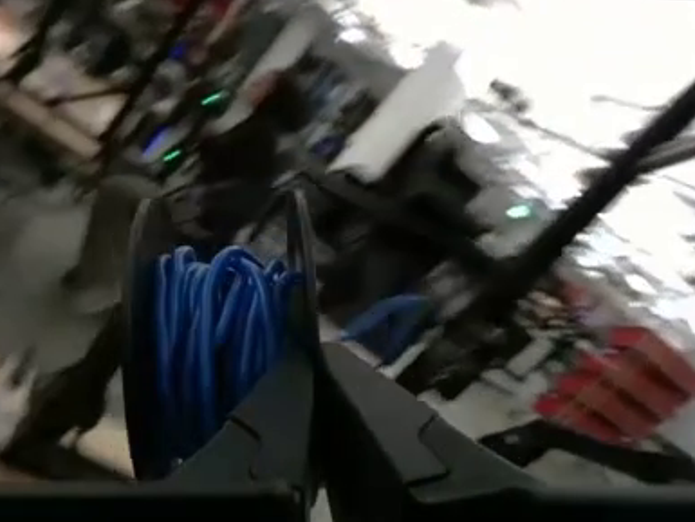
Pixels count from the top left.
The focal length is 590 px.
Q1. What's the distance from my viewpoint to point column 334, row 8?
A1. approx. 5443 millimetres

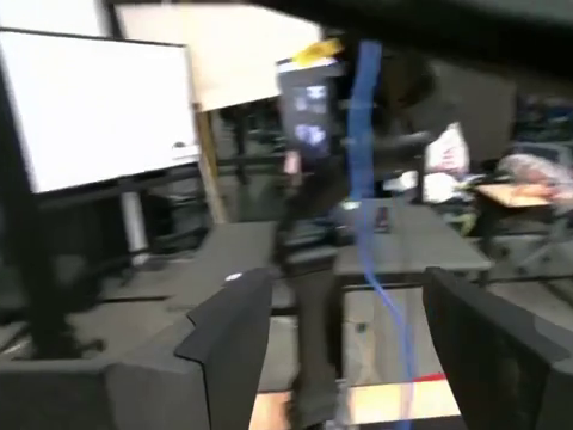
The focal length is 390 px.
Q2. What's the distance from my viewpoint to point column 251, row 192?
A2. approx. 3612 millimetres

